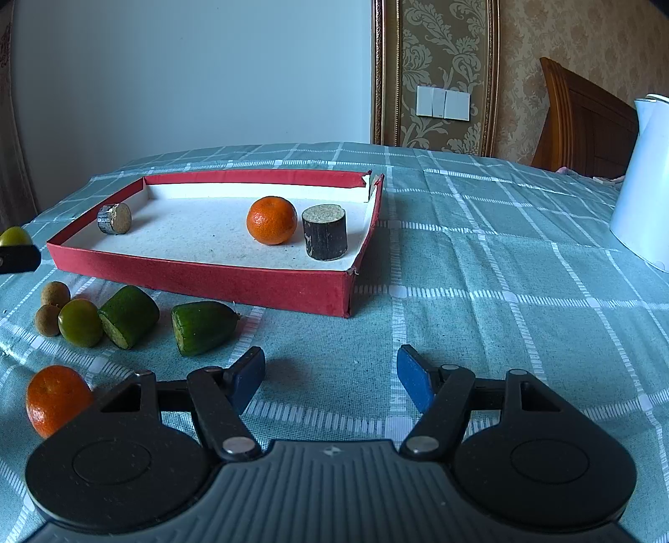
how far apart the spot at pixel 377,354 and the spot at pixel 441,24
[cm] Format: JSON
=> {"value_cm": 91.7}
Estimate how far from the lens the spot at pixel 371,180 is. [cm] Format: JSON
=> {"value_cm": 33.1}
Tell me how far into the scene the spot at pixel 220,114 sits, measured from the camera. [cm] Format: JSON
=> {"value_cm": 77.6}
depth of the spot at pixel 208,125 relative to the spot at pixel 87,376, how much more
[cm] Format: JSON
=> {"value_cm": 64.5}
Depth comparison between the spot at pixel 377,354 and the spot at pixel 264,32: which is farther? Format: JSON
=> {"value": "spot at pixel 264,32"}
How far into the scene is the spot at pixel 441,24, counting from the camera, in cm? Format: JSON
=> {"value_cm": 61.7}
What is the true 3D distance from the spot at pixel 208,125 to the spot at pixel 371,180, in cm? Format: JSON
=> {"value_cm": 70.0}
